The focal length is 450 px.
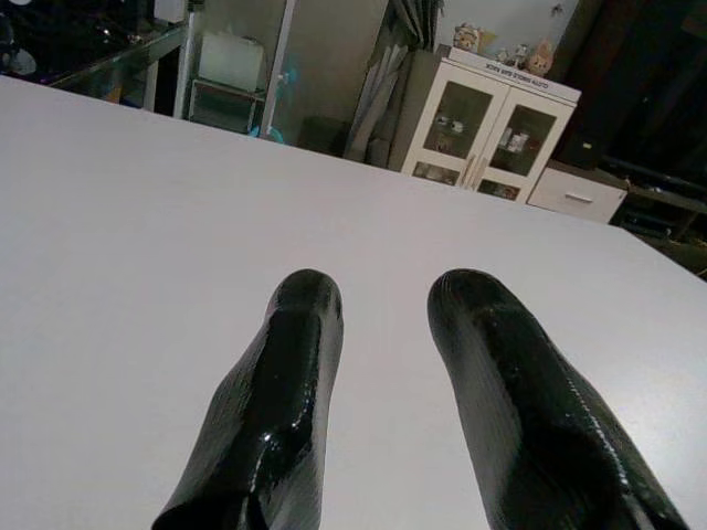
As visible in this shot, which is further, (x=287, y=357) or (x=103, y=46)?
(x=103, y=46)

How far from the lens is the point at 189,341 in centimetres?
22.6

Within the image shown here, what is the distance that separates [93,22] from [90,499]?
1.03m

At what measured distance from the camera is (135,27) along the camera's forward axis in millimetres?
1003

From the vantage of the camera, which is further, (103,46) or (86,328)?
(103,46)

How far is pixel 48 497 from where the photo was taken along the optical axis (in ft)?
0.48

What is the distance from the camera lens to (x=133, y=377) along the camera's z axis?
7.78 inches

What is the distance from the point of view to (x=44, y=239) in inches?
10.46

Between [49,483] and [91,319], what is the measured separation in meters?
0.09

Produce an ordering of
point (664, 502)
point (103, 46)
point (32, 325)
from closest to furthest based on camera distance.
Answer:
point (664, 502), point (32, 325), point (103, 46)

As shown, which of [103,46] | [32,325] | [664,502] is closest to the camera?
[664,502]

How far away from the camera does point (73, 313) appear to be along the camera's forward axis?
0.22 metres

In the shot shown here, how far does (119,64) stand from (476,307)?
3.426 ft

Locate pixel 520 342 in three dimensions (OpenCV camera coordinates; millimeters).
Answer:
(27, 13, 71)

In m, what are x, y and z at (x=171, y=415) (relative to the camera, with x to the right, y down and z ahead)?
(-0.075, 0.064, 0.186)

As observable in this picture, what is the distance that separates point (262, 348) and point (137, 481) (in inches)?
4.91

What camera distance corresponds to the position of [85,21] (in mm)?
881

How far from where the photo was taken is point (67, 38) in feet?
2.76

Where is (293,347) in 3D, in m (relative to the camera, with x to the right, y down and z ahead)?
(-0.009, 0.013, 0.070)

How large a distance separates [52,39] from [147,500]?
964 mm

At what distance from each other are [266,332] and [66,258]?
0.23 metres

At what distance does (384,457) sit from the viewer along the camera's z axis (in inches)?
7.76
